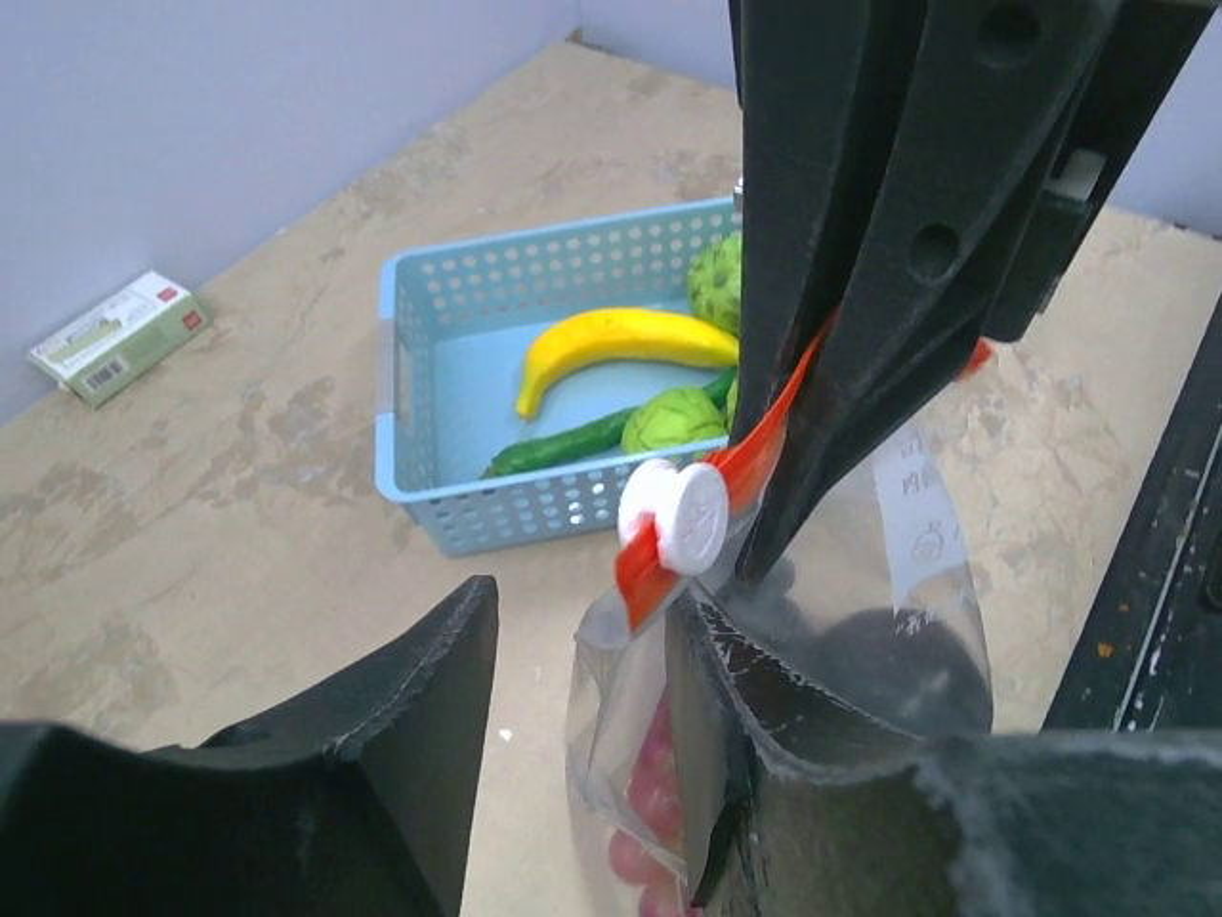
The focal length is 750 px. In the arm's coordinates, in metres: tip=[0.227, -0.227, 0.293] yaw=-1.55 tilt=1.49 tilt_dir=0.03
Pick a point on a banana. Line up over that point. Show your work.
Banana: pixel (625, 333)
Spot straight below the gripper: (645, 853)
Error right in the image ≈ -0.004 m
Error up in the image ≈ 0.319 m
Image right, in the arm's axes = (cos(yaw), sin(yaw)) = (cos(-1.55), sin(-1.55)) = (0.021, -1.000)
Image up, in the arm's axes = (-sin(yaw), cos(yaw)) = (1.000, 0.021)
Move = error right * image right + error up * image up = -0.004 * (0.021, -1.000) + 0.319 * (1.000, 0.021) = (0.319, 0.011) m
New position = tip + move = (0.227, -0.227) + (0.319, 0.011) = (0.546, -0.216) m
Length of the move = sqrt(0.319^2 + 0.011^2) = 0.319 m
Lined up before moving (within 0.02 m)? 0.319 >= 0.02, so no
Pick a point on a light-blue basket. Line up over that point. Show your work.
Light-blue basket: pixel (464, 306)
Spot straight below the gripper: (645, 853)
Error right in the image ≈ -0.124 m
Error up in the image ≈ 0.361 m
Image right, in the arm's axes = (cos(yaw), sin(yaw)) = (cos(-1.55), sin(-1.55)) = (0.021, -1.000)
Image up, in the arm's axes = (-sin(yaw), cos(yaw)) = (1.000, 0.021)
Move = error right * image right + error up * image up = -0.124 * (0.021, -1.000) + 0.361 * (1.000, 0.021) = (0.358, 0.132) m
New position = tip + move = (0.227, -0.227) + (0.358, 0.132) = (0.585, -0.095) m
Length of the move = sqrt(0.358^2 + 0.132^2) = 0.382 m
Lined up before moving (within 0.02 m)? 0.382 >= 0.02, so no
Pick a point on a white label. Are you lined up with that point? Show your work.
White label: pixel (909, 495)
Spot straight below the gripper: (645, 853)
Error right in the image ≈ 0.084 m
Error up in the image ≈ 0.044 m
Image right, in the arm's axes = (cos(yaw), sin(yaw)) = (cos(-1.55), sin(-1.55)) = (0.021, -1.000)
Image up, in the arm's axes = (-sin(yaw), cos(yaw)) = (1.000, 0.021)
Move = error right * image right + error up * image up = 0.084 * (0.021, -1.000) + 0.044 * (1.000, 0.021) = (0.046, -0.083) m
New position = tip + move = (0.227, -0.227) + (0.046, -0.083) = (0.273, -0.310) m
Length of the move = sqrt(0.046^2 + (-0.083)^2) = 0.095 m
Lined up (within 0.02 m)? 0.095 >= 0.02, so no
